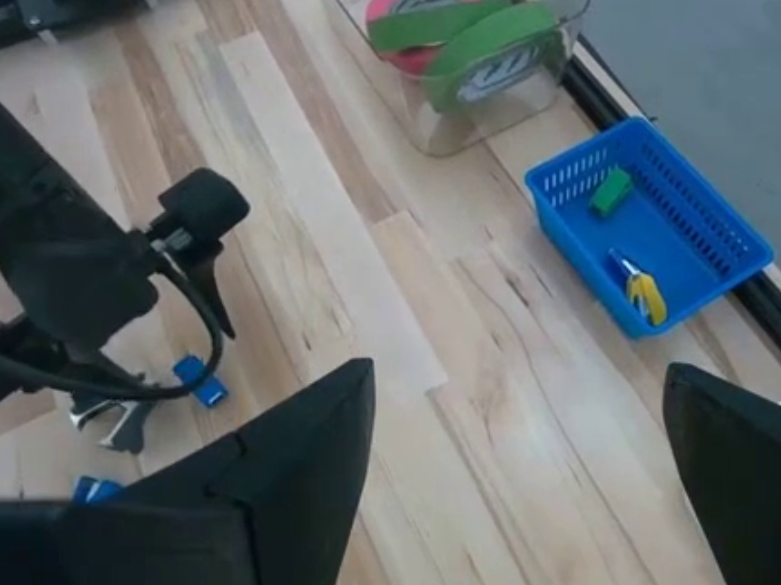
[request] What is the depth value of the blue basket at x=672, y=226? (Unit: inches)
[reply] approximately 18.8in
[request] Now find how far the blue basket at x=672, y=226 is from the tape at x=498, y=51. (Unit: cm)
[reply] approximately 19.5cm
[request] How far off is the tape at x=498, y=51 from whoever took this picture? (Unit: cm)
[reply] approximately 43.2cm
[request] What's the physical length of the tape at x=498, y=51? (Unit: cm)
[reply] approximately 11.0cm
